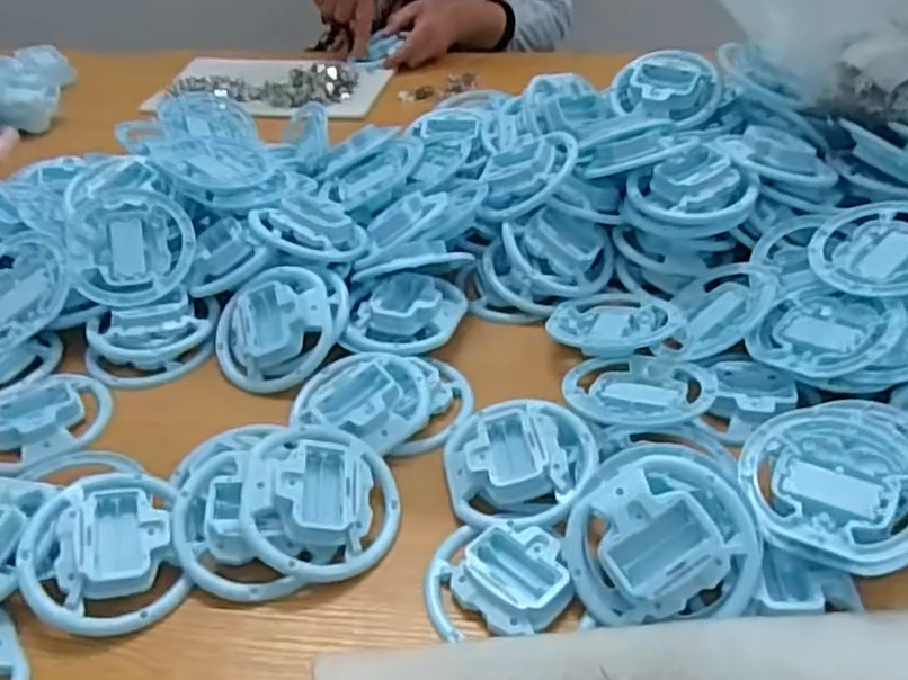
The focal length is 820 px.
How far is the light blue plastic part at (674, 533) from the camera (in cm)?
47.5
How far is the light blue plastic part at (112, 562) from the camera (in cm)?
50.2
